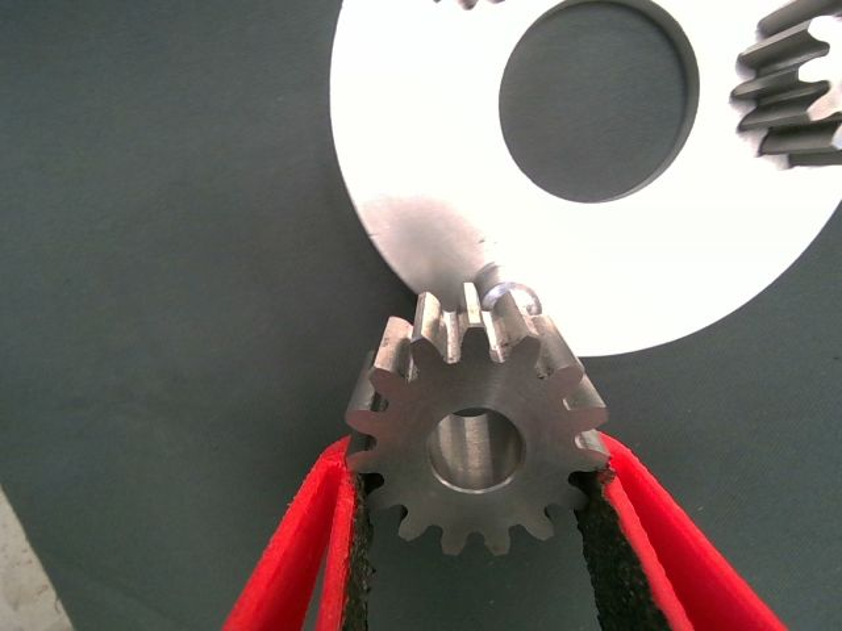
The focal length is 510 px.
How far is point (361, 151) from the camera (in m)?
0.135
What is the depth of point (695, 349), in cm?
14.8
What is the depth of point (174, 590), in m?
0.186
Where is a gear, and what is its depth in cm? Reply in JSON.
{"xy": [466, 373], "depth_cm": 7.5}
